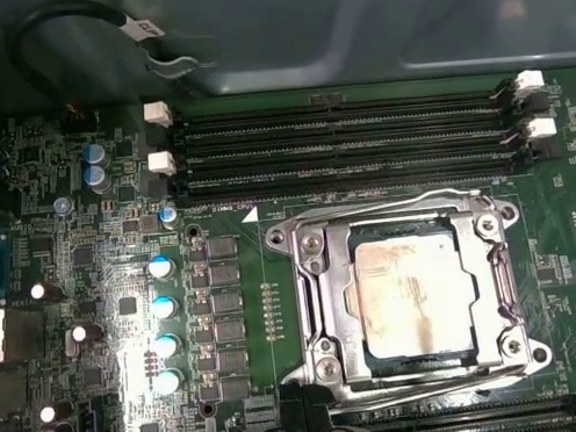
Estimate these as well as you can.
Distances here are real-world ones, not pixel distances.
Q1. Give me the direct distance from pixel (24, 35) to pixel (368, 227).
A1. 132 millimetres

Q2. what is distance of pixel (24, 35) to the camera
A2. 136 millimetres

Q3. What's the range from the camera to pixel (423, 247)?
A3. 175 millimetres

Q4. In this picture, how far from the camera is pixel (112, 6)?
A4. 142 millimetres

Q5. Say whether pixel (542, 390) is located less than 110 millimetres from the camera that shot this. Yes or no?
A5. no

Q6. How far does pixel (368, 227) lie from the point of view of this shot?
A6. 180 millimetres

